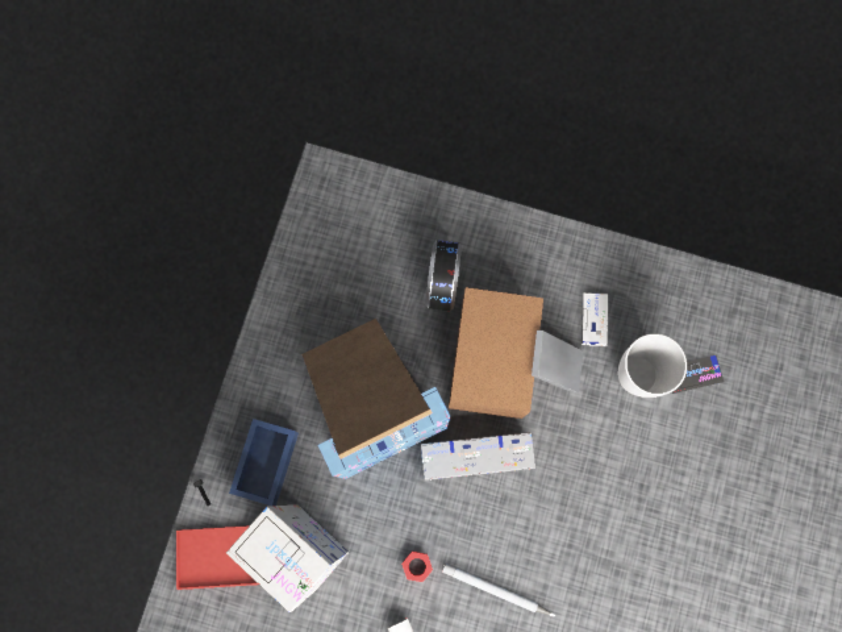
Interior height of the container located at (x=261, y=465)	25 mm
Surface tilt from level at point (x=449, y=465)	0°
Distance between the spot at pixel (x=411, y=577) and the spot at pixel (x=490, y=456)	171 mm
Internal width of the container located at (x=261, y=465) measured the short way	40 mm
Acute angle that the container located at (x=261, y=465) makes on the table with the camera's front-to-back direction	17°
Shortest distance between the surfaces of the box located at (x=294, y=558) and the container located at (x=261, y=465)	19 mm
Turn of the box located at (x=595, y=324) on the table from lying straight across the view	87°
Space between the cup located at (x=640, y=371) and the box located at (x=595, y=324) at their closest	27 mm
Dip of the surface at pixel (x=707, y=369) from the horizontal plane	0°
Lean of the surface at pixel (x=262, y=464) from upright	90°
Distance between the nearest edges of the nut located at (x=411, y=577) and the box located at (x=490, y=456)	85 mm
